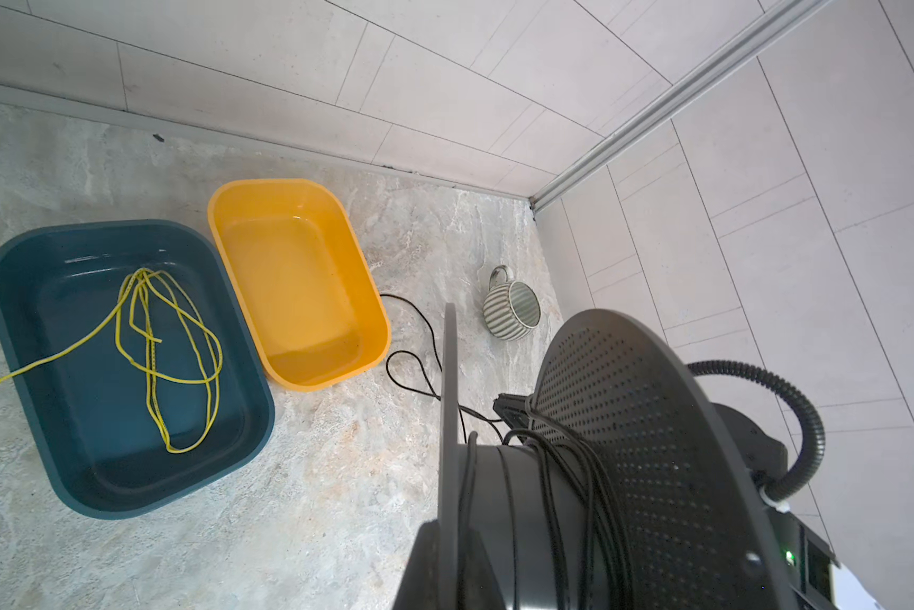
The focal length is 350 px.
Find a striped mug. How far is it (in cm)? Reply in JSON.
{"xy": [512, 312], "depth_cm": 61.0}
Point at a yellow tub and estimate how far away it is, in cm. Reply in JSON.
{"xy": [283, 234], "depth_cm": 48.5}
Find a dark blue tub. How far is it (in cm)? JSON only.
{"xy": [54, 274], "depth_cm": 33.3}
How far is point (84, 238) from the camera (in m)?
0.323
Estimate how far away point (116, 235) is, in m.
0.339
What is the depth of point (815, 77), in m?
0.541
